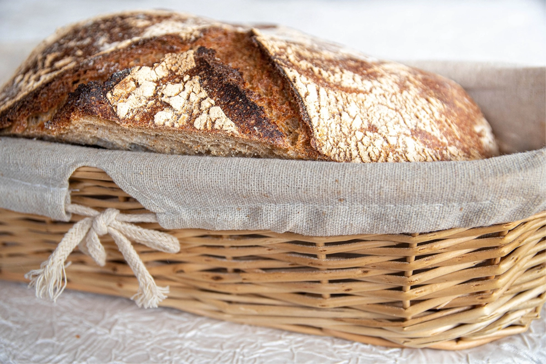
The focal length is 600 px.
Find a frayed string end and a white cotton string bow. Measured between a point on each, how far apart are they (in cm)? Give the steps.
Frayed string end: at (150, 296), depth ≈ 30.2 cm
White cotton string bow: at (96, 251), depth ≈ 30.9 cm
Gap in the image plane ≈ 3.6 cm
Depth gap = 30.9 - 30.2 = 0.7 cm
Distance = √(gap in the image plane² + depth gap²) = √(3.6² + 0.7²) = 3.7 cm
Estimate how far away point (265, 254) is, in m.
0.302
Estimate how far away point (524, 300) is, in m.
0.309
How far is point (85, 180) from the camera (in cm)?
30.6
